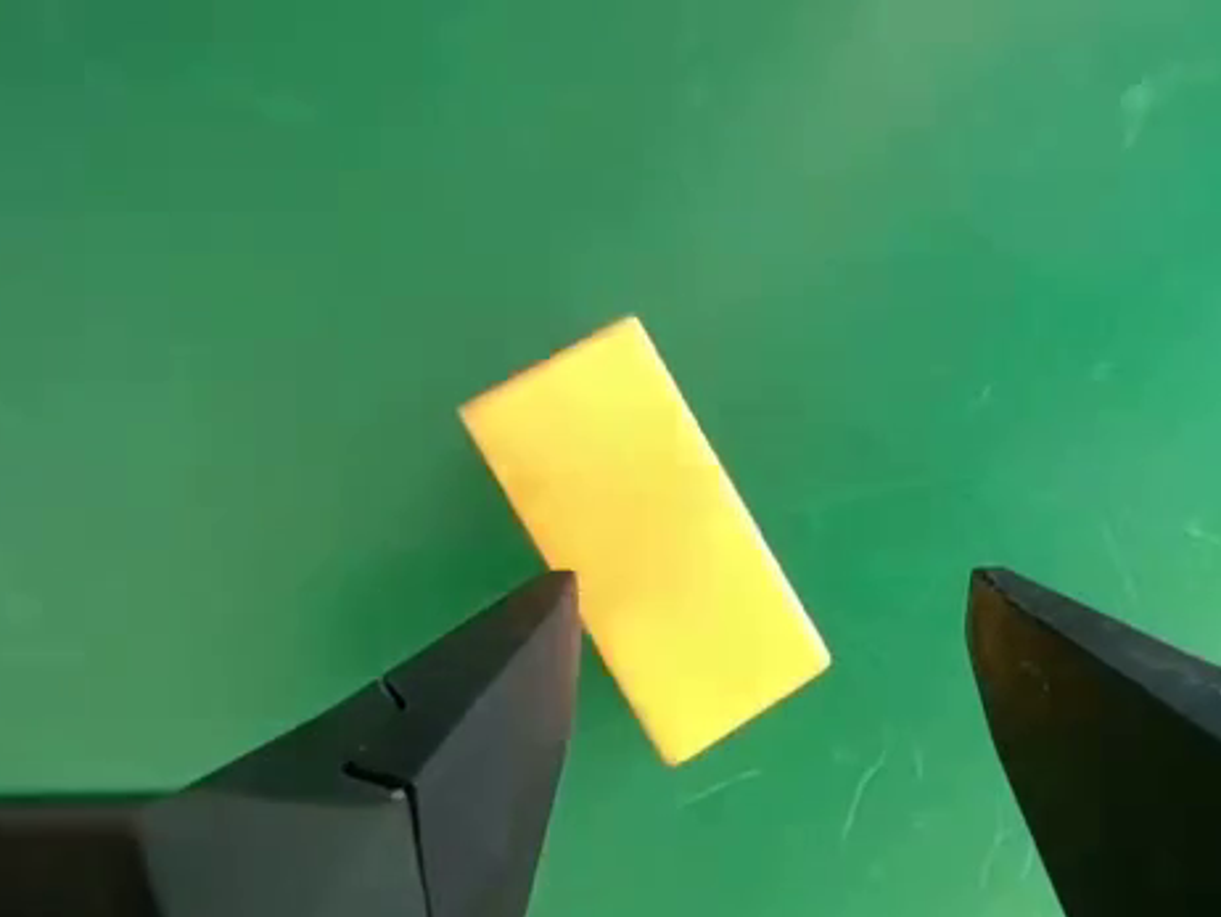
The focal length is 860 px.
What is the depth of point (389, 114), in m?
0.14
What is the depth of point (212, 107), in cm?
13.9
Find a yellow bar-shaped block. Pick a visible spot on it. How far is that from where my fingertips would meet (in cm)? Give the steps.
Where the fingertips would meet: at (798, 613), depth ≈ 10.9 cm
Yellow bar-shaped block: at (643, 537), depth ≈ 11.8 cm
Ahead = object depth - fingertip depth = 11.8 - 10.9 = 0.9 cm
Right of the fingertips ≈ -2.0 cm
Down from the fingertips ≈ -0.9 cm
Total distance = √(ahead² + right² + down²) = √(0.9² + (-2.0)² + (-0.9)²) = 2.4 cm
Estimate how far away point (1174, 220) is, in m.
0.17
